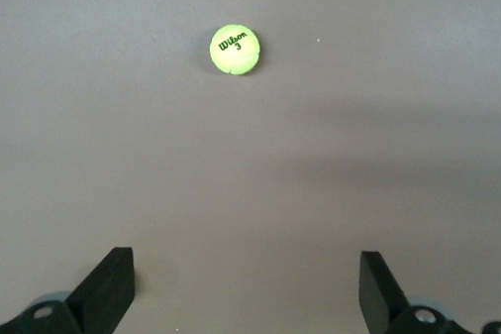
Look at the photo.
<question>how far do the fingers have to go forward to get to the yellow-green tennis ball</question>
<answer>Approx. 0.361 m</answer>
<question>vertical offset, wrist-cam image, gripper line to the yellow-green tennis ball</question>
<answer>Up 0.135 m</answer>
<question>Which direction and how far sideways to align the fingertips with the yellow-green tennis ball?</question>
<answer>Left 0.040 m</answer>
